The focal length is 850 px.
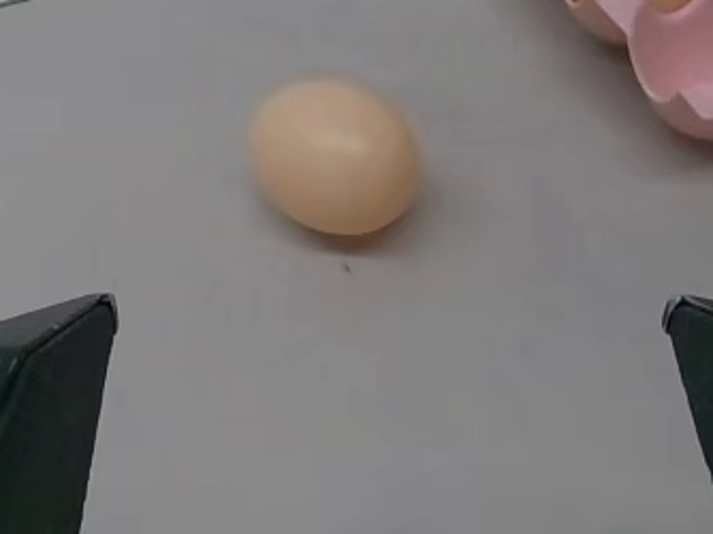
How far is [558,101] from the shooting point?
257 millimetres

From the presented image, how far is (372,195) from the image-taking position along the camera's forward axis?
0.206 metres

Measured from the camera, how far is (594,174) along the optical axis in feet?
0.778

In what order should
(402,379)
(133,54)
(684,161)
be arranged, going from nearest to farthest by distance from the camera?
(402,379) < (684,161) < (133,54)

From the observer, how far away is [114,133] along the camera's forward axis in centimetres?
25.7

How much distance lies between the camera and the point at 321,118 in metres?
0.206

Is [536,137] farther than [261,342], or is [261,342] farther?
[536,137]

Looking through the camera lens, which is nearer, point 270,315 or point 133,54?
point 270,315

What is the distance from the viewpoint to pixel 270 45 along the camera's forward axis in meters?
0.282

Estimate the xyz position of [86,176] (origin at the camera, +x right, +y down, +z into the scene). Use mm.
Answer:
(-80, -27, 246)

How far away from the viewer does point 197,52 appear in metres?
0.281

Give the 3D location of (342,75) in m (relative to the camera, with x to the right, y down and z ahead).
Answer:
(-0.005, -0.061, 0.269)

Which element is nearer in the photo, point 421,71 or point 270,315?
point 270,315

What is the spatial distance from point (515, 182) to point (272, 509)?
0.114 meters

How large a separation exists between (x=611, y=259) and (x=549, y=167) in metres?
0.036

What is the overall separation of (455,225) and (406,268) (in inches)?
0.77

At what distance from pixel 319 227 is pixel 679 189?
0.100 m

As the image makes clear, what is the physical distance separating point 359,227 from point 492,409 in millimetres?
55

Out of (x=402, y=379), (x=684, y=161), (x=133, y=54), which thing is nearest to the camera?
(x=402, y=379)

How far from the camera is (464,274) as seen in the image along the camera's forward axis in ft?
0.710

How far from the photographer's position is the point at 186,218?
0.233 meters

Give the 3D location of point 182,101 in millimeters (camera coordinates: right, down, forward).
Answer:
(-55, -52, 265)
